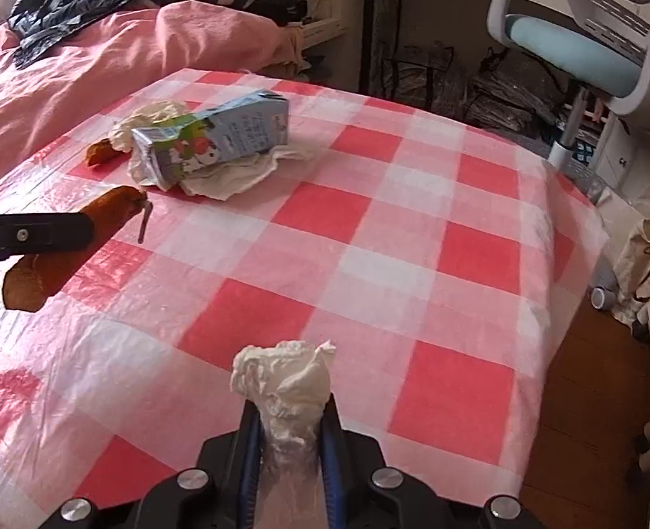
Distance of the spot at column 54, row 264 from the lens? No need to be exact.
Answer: 14 cm.
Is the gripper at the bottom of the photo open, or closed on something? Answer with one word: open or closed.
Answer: Closed
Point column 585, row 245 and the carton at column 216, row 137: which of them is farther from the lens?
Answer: Point column 585, row 245.
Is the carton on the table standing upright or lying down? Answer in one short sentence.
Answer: The carton is lying down on its side.
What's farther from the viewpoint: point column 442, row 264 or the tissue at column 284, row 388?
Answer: Point column 442, row 264.
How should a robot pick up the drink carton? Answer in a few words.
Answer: Grip its sides gently, without squeezing
